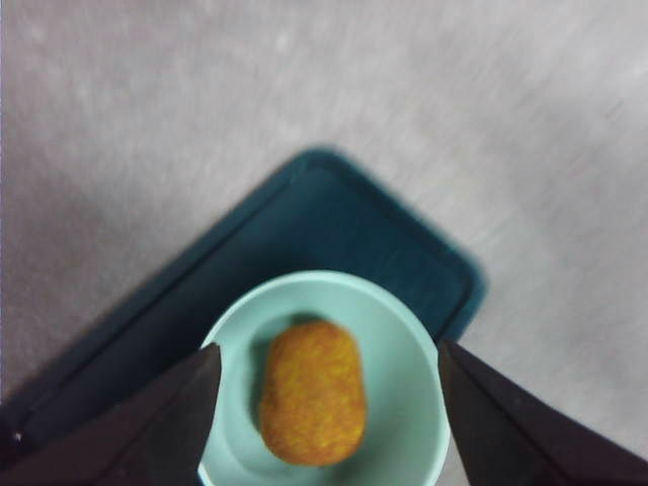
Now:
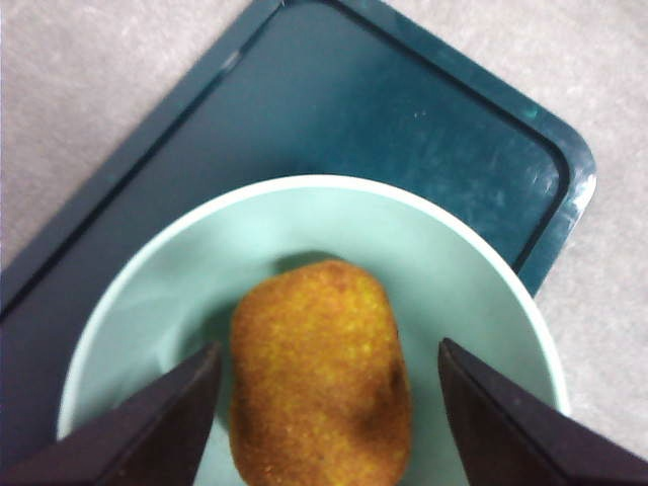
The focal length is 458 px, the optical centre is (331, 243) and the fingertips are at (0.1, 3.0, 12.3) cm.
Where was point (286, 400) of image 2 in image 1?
[299, 392]
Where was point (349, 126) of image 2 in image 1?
[341, 242]
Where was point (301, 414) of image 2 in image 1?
[308, 400]
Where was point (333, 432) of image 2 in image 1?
[325, 412]
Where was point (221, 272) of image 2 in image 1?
[262, 321]
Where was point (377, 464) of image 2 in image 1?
[346, 434]
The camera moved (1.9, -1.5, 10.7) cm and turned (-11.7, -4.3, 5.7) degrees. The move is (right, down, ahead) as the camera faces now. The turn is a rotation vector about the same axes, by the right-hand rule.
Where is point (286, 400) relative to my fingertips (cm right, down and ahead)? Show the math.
Match in image 1: (299, 392)
Lens distortion: small
Without the rotation = (299, 392) rotated by (11.7, 4.3, -5.7) degrees = (344, 294)
Disparity in y = 294 − 400 = -106 px
Pixels from centre = 294 − 243 = 51 px
Depth = (focal length × move down − pixels from centre × move ahead) ÷ disparity = (458 × (-1.5) − 51 × 10.7) ÷ (-106) = (-687 − 545.7) ÷ (-106) = -1232.7 ÷ (-106) = 11.6 cm
Right of the camera = (x − centre x) × depth ÷ focal length = (286 − 331) × 11.6 ÷ 458 = -1.1 cm
Down from the camera = (y − centre y) × depth ÷ focal length = (400 − 243) × 11.6 ÷ 458 = 4.0 cm
From the fingertips = (right, down, depth) − fingertips = (-1.1, 4.0, 11.6) − (0.1, 3.0, 12.3) = (-1.2, 1.0, -0.7) cm
Between the fingers? yes
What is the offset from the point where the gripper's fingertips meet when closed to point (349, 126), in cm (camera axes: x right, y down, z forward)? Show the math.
Match in image 1: (341, 242)
Lens distortion: small
Without the rotation = (341, 242) rotated by (11.7, 4.3, -5.7) degrees = (371, 144)
Disparity in x = 371 − 349 = 22 px
Pixels from centre = 371 − 331 = 40 px
Depth = (focal length × move right − pixels from centre × move ahead) ÷ disparity = (458 × 1.9 − 40 × 10.7) ÷ 22 = (870.2 − 428) ÷ 22 = 442.2 ÷ 22 = 20.1 cm
Right of the camera = (x − centre x) × depth ÷ focal length = (349 − 331) × 20.1 ÷ 458 = 0.8 cm
Down from the camera = (y − centre y) × depth ÷ focal length = (126 − 243) × 20.1 ÷ 458 = -5.1 cm
From the fingertips = (right, down, depth) − fingertips = (0.8, -5.1, 20.1) − (0.1, 3.0, 12.3) = (0.7, -8.1, 7.8) cm
Between the fingers? no
